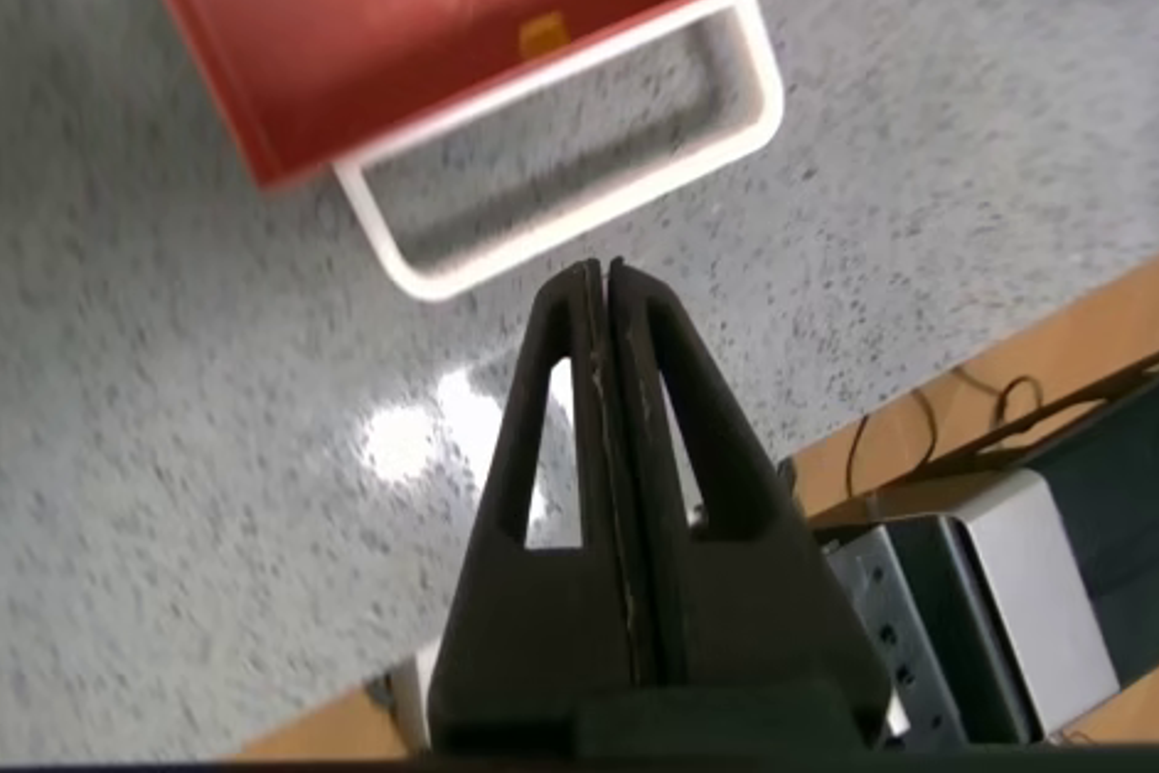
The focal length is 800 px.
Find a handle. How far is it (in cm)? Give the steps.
Position in the image: (658, 178)
Opposite edges: (369, 239), (772, 49)
Span in the image = √((772 - 369)² + (239 - 49)²) = 446 px
Real span ≈ 14.8 cm
Depth = focal length · real span / span in the image = 800 · 14.8 / 446 = 26.5 cm
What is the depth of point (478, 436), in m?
0.303
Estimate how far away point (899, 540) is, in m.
0.412
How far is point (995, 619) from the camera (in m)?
0.406
